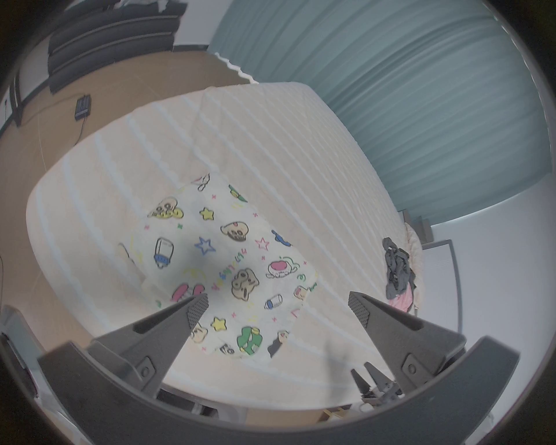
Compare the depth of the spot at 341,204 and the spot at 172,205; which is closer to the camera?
spot at 172,205

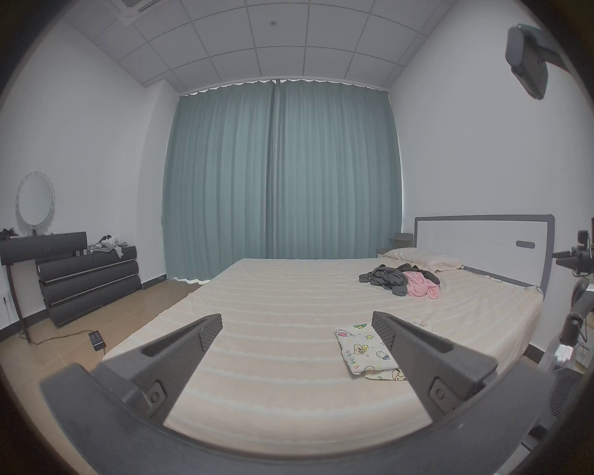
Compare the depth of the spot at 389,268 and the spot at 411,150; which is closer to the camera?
spot at 389,268

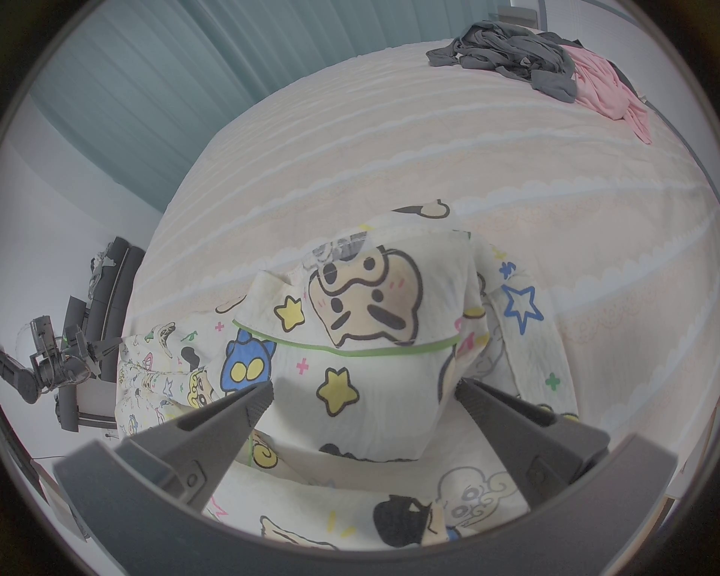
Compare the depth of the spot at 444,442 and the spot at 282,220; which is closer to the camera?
spot at 444,442

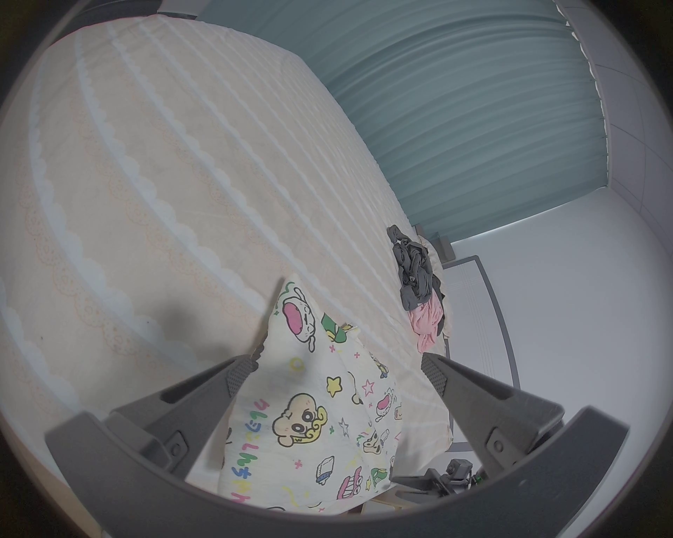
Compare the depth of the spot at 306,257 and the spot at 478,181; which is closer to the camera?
spot at 306,257

